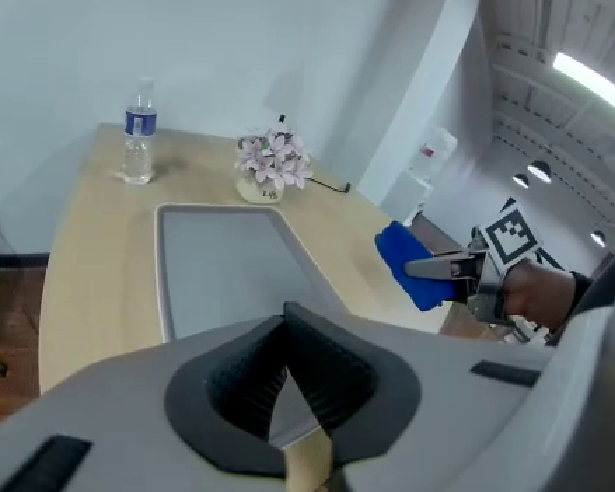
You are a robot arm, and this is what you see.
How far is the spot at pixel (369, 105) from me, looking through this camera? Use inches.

Approximately 44.5 inches.

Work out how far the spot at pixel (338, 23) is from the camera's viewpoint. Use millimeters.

It's roughly 676 millimeters from the lens.

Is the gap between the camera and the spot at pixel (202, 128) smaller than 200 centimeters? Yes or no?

yes

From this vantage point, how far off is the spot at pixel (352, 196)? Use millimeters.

About 875 millimeters.

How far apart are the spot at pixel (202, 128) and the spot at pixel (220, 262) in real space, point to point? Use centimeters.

It comes to 72.0 centimeters.

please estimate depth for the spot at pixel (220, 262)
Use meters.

Approximately 0.323 meters.

